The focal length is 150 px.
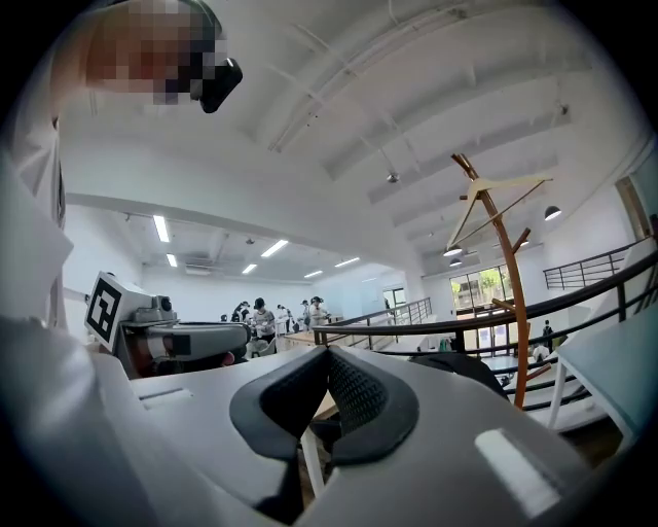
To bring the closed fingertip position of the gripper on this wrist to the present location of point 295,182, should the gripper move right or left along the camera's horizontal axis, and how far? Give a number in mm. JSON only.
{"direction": "left", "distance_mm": 489}

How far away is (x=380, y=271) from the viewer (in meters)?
5.546

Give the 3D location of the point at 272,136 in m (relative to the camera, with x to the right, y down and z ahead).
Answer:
(-0.752, -1.754, 1.648)

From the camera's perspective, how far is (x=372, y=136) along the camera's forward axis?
2.002m

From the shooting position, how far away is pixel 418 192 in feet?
11.202

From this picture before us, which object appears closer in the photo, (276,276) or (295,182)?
(295,182)

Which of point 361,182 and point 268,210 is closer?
point 268,210

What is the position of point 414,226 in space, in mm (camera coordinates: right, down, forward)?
(2901, -1394, 4825)

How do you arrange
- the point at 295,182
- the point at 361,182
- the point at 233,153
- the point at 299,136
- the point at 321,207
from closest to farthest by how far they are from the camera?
1. the point at 233,153
2. the point at 299,136
3. the point at 295,182
4. the point at 321,207
5. the point at 361,182

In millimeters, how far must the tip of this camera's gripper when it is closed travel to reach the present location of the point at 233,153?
2272

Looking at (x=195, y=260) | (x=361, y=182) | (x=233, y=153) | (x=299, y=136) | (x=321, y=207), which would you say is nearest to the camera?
(x=233, y=153)

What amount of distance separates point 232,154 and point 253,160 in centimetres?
27.0

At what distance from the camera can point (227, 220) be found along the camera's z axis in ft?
4.509

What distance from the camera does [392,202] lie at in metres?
3.785

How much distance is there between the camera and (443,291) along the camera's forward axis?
5.670 meters

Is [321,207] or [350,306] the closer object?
[321,207]

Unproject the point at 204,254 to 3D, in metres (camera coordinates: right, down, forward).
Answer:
(-4.490, -0.475, 4.700)

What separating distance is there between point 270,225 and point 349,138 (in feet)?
6.113

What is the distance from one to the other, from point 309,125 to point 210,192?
143.2 cm

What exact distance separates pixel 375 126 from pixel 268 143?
5.201ft

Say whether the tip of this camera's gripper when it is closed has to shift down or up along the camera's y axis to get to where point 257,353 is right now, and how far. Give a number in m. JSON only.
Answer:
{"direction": "down", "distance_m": 1.310}

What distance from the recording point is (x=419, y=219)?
4.365 metres

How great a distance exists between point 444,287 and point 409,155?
18.000ft

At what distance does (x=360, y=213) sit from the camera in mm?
3288

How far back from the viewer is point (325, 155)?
2321mm

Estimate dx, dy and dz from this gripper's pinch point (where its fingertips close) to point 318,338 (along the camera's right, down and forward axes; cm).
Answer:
(-13.6, 83.9, 177.7)

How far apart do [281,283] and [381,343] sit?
196.84 inches
